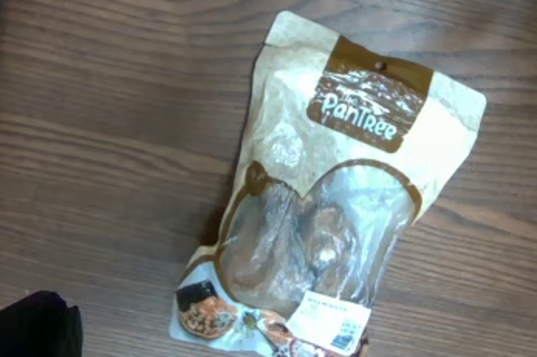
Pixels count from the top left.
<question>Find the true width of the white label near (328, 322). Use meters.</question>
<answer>0.046m</answer>
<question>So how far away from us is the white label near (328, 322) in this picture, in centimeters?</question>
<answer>32.8cm</answer>
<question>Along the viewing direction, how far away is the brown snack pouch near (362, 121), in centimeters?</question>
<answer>33.3cm</answer>
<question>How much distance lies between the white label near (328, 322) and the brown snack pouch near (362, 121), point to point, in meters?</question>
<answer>0.133m</answer>
